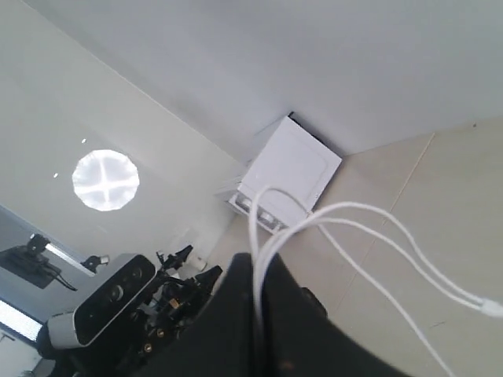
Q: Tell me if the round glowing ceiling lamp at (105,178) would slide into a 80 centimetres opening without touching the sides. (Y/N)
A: Y
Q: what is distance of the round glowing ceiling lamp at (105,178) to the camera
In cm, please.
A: That's 211.9 centimetres.
